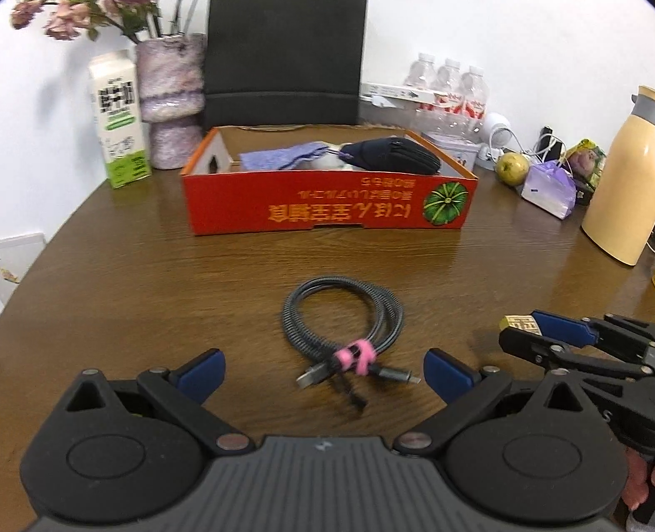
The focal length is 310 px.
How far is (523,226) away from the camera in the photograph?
40.0cm

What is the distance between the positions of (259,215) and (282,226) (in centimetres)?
2.8

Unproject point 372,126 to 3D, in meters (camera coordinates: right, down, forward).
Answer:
(0.076, -0.239, 0.492)

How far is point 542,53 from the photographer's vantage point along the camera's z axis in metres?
0.497

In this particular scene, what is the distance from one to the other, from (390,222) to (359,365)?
7.83 inches

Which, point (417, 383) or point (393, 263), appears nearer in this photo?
point (417, 383)

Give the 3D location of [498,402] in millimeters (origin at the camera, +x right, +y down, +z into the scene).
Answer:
(51, 41, 77)

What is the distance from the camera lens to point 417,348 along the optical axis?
8.63 inches

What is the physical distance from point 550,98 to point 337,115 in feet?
2.021

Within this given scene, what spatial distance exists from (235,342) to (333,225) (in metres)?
0.183

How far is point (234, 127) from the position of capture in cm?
44.8

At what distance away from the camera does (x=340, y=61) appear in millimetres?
415

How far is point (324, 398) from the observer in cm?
18.3

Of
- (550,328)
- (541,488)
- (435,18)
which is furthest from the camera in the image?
(435,18)

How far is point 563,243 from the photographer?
1.243 feet

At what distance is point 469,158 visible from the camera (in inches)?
20.95

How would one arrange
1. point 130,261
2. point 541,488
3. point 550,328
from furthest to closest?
1. point 130,261
2. point 550,328
3. point 541,488

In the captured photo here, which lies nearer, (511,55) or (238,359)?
(238,359)

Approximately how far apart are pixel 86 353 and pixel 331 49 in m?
0.503

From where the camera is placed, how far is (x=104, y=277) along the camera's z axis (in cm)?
25.4

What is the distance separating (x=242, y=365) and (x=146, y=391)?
125 mm

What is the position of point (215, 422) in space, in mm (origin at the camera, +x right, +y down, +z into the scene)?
(-27, 38, 66)

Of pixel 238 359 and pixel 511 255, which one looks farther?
pixel 511 255
